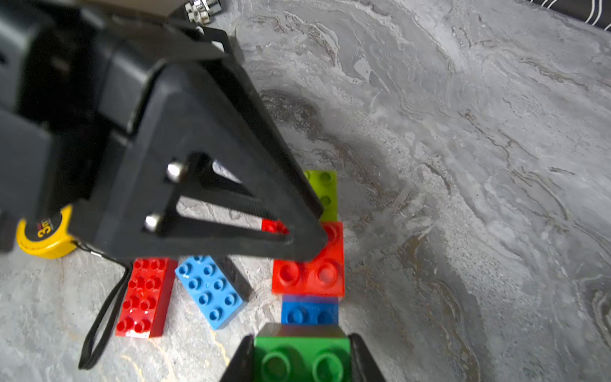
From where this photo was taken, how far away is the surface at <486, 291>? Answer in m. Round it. 0.23 m from the camera.
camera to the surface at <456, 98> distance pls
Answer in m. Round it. Estimated at 0.32 m.
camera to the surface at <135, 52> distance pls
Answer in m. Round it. 0.07 m.
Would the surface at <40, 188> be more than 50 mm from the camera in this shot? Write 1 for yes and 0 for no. 1
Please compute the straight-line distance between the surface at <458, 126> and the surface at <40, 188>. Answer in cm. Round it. It's about 34 cm.
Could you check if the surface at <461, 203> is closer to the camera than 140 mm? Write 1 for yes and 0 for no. 0
